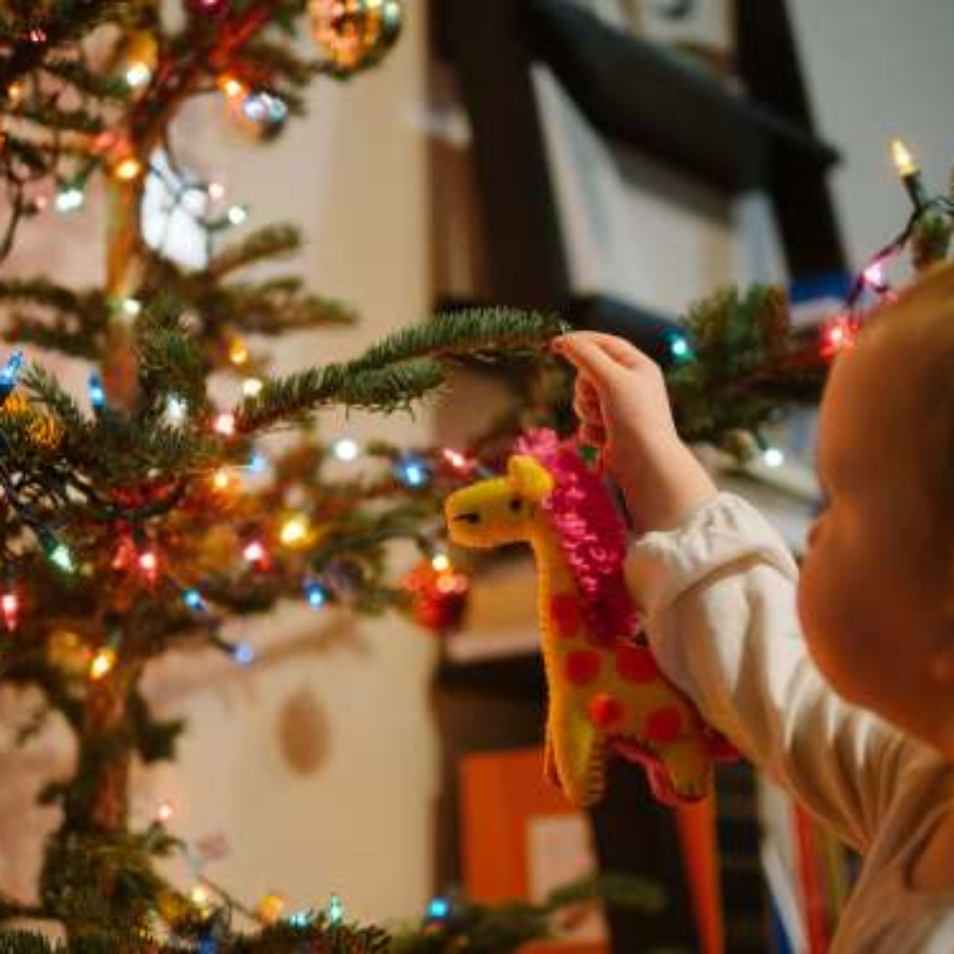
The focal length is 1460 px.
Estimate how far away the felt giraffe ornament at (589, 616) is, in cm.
67.6
